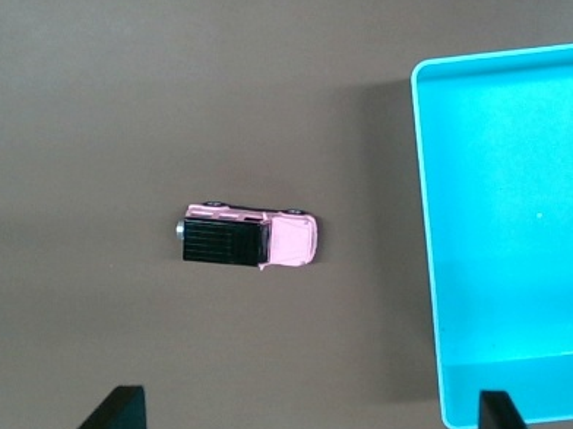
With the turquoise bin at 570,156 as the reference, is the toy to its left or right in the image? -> left
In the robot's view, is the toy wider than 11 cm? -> no
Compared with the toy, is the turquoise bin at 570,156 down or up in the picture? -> up
